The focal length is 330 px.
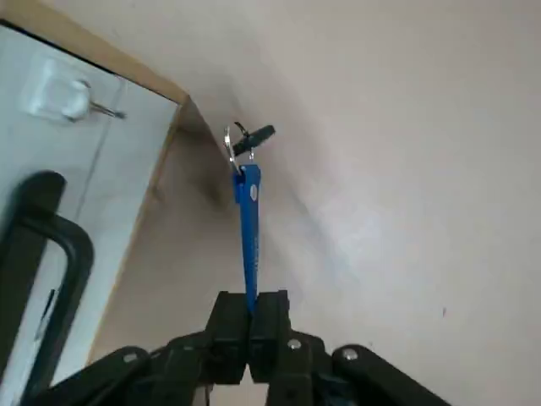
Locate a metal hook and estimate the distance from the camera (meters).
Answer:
(107, 111), 0.172 meters

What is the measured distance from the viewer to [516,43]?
276mm

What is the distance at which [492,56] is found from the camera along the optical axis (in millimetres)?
278

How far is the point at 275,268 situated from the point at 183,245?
3.64 inches

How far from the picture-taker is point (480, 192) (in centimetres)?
29.7

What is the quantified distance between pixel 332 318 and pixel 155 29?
31.4cm

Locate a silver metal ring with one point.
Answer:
(229,149)

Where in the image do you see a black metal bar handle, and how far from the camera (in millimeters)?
(71, 279), 151 millimeters

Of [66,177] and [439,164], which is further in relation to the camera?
[439,164]

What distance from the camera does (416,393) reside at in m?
0.08

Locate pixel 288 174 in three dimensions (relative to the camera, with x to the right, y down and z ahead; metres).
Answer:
(0.014, -0.029, 0.301)

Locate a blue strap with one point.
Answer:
(248, 222)

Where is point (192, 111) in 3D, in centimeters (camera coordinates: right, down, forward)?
(-7.3, -8.6, 29.5)

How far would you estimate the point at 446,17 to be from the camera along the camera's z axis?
0.28m

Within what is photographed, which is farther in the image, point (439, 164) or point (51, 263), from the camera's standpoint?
point (439, 164)

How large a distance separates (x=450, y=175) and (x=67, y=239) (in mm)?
299

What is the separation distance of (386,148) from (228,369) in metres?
0.24

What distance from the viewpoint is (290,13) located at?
0.915ft

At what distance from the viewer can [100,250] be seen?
248 mm

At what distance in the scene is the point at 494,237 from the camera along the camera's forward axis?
303 mm

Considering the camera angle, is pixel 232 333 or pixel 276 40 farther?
pixel 276 40
